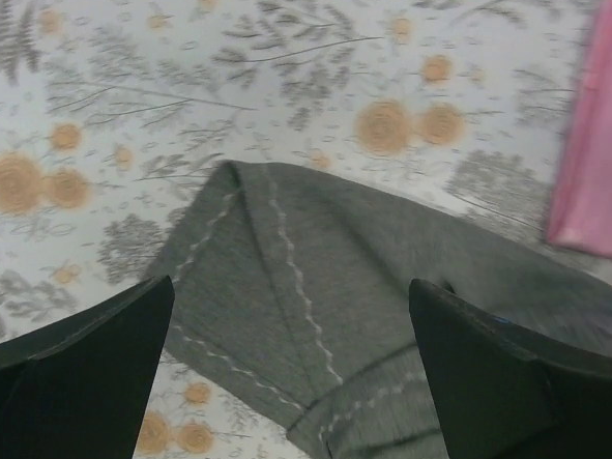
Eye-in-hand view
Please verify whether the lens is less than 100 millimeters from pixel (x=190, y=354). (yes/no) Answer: No
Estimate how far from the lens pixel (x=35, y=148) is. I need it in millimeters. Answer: Looks like 296 millimeters.
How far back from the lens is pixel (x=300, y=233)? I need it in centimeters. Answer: Around 30.3 centimeters.
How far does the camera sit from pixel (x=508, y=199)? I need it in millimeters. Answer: Its depth is about 301 millimeters.
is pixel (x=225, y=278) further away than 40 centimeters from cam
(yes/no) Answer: No
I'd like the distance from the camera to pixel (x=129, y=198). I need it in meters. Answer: About 0.300 meters.
